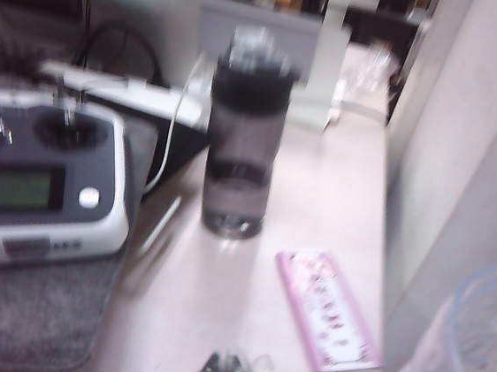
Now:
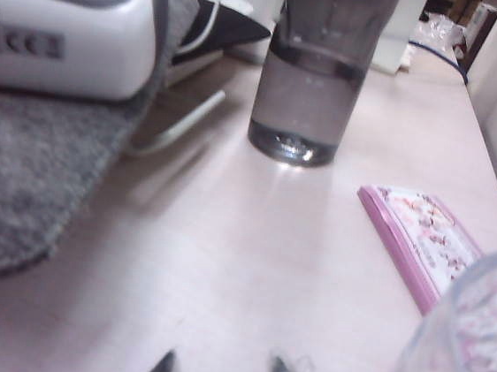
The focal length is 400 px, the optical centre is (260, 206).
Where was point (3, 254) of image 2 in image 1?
[73, 360]
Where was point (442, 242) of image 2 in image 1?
[323, 291]
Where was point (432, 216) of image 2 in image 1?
[321, 271]
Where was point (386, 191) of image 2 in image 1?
[293, 254]
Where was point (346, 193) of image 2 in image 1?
[267, 257]
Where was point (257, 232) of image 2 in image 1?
[204, 299]
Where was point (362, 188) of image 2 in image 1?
[276, 254]
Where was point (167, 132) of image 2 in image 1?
[143, 246]
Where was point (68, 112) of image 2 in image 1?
[87, 270]
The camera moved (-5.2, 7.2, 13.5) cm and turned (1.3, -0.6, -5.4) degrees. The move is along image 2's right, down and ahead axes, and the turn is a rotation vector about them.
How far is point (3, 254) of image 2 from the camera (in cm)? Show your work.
Same point in image 1: (73, 360)
Lens distortion: small
Without the rotation = (73, 360) rotated by (-1.3, 0.6, 5.4) degrees = (62, 351)
Parallax in y = 351 - 254 = 97 px
Pixels from centre = 351 - 206 = 145 px
Depth = (focal length × move down - pixels from centre × move ahead) / parallax = (400 × 7.2 - 145 × 13.5) / 97 = (2880 - 1957.5) / 97 = 922.5 / 97 = 9.5 cm
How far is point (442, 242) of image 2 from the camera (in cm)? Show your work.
Same point in image 1: (323, 291)
Lens distortion: small
Without the rotation = (323, 291) rotated by (-1.3, 0.6, 5.4) degrees = (319, 306)
Parallax in x = 319 - 442 = -123 px
Pixels from centre = 319 - 260 = 59 px
Depth = (focal length × move right - pixels from centre × move ahead) / parallax = (400 × (-5.2) - 59 × 13.5) / (-123) = (-2080 - 796.5) / (-123) = -2876.5 / (-123) = 23.4 cm
